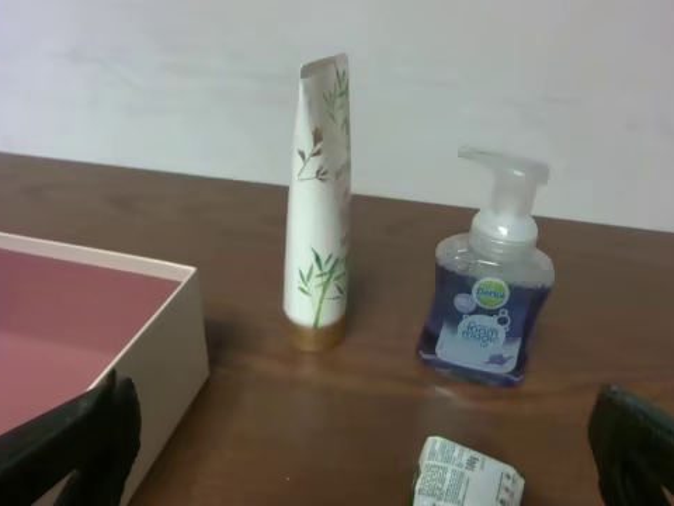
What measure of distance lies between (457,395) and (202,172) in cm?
46.5

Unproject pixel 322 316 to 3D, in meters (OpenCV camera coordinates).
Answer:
(-0.010, 0.047, 0.337)

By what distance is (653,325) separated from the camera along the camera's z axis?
40.2cm

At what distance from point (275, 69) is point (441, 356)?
39.3 cm

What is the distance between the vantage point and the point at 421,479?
0.770ft

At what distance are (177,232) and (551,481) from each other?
412mm

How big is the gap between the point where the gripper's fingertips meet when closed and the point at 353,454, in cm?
20.2

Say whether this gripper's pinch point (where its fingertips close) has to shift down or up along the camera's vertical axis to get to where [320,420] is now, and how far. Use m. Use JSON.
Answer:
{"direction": "down", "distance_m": 0.075}

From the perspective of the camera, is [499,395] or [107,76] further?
[107,76]

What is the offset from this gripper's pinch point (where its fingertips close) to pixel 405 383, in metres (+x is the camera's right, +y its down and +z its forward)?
(0.045, 0.060, 0.235)

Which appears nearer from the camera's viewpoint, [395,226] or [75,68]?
[395,226]

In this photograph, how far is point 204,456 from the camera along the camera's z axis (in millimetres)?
273

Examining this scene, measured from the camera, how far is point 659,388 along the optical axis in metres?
0.333

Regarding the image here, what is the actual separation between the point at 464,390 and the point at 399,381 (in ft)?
0.154

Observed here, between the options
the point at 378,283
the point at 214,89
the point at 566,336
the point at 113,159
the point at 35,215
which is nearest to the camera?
the point at 566,336

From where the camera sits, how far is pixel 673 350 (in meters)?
0.372

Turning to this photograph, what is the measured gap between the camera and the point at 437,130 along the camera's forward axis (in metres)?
0.547

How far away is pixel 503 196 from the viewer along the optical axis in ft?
0.890

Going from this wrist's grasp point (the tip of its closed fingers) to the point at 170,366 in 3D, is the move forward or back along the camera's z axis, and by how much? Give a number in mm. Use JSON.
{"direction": "forward", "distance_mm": 168}

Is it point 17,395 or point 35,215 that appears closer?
point 17,395

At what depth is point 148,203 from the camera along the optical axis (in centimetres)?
55.6

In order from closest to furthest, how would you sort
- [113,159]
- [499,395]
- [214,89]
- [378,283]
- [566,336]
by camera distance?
[499,395] → [566,336] → [378,283] → [214,89] → [113,159]

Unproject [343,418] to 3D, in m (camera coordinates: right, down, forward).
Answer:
(0.005, 0.109, 0.300)

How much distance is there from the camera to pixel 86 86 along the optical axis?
602mm

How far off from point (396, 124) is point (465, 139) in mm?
86

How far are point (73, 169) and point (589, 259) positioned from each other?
2.173 ft

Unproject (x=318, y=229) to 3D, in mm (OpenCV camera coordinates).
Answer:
(-12, -15, 304)
